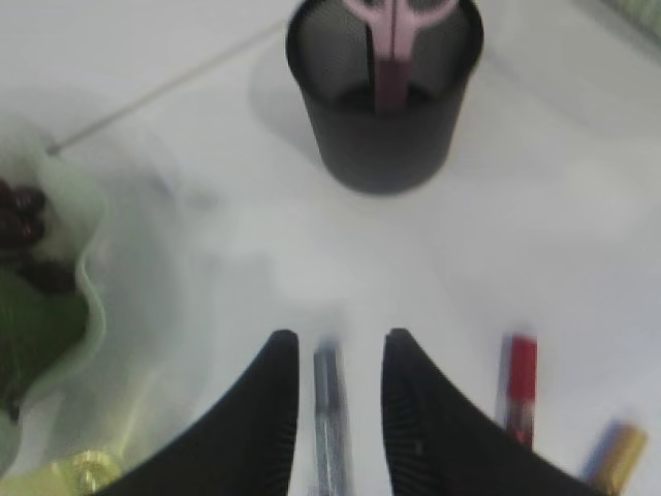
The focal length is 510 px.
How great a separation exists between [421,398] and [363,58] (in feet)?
0.76

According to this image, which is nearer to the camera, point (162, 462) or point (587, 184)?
point (162, 462)

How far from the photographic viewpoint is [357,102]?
0.29 m

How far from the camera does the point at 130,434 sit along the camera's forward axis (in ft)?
0.92

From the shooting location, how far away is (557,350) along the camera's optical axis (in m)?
0.27

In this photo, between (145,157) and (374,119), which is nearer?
(374,119)

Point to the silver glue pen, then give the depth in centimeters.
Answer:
(327, 413), 26.4 centimeters

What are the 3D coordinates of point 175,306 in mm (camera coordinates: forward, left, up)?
(292, 89, -43)

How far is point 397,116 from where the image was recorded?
0.21 meters

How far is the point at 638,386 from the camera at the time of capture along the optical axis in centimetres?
25.6

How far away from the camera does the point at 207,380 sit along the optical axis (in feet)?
0.92

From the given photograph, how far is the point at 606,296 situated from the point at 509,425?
84 millimetres

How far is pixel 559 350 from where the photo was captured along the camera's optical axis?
26.4 cm

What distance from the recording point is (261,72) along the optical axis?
0.32m

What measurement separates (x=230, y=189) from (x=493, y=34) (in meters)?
0.18

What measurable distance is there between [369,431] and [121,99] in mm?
251

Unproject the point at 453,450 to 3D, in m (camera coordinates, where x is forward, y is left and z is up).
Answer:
(0.072, -0.017, -0.031)

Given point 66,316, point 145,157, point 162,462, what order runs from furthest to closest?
point 145,157 > point 66,316 > point 162,462
